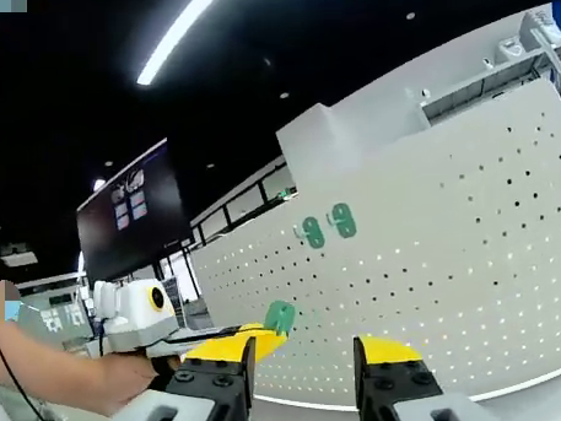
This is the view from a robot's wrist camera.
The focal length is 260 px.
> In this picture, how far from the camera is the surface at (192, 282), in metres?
5.199 metres.
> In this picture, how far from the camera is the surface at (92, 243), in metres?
0.824 metres.
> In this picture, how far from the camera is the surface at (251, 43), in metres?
1.965 metres.
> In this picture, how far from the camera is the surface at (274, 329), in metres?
0.215 metres.
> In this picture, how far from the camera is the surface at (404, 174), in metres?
0.272 metres.
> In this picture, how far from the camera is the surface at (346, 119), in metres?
2.859 metres.
